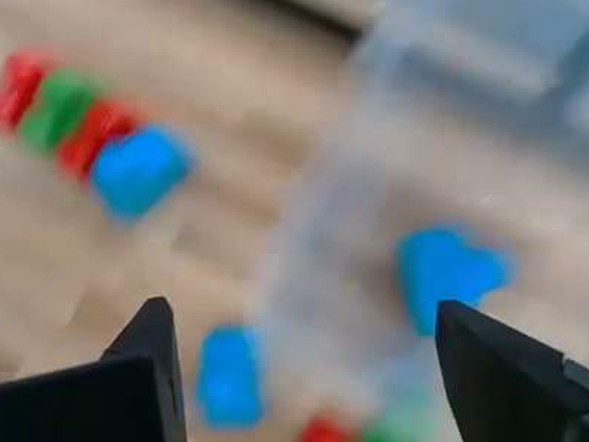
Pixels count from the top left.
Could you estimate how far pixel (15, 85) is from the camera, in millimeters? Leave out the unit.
371
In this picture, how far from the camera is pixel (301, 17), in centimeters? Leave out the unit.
34
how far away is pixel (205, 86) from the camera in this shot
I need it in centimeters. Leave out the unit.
36
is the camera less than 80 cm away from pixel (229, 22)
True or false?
True.
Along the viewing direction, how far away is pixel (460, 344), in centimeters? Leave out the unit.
9
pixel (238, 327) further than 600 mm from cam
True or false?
False.
